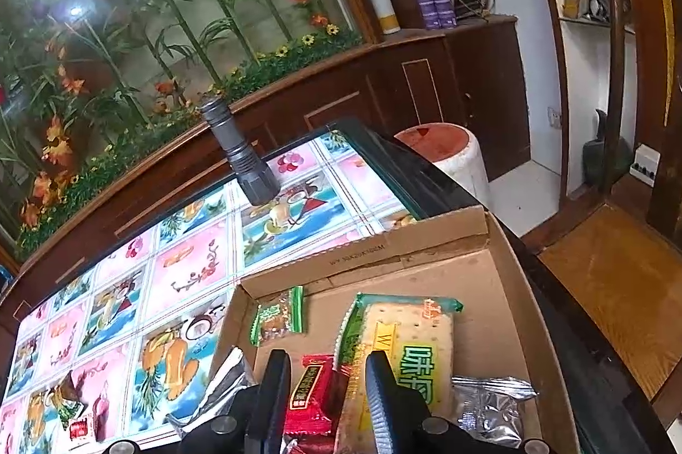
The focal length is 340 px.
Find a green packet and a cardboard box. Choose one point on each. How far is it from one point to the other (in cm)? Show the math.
Green packet: pixel (279, 318), depth ≈ 25.8 cm
Cardboard box: pixel (461, 255), depth ≈ 24.0 cm
Offset across the image ≈ 14.5 cm
Depth offset = 25.8 - 24.0 = 1.8 cm
Distance = √(offset across the image² + depth offset²) = √(14.5² + 1.8²) = 14.6 cm
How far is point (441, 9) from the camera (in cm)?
92.3
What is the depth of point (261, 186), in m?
0.426
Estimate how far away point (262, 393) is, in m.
0.096
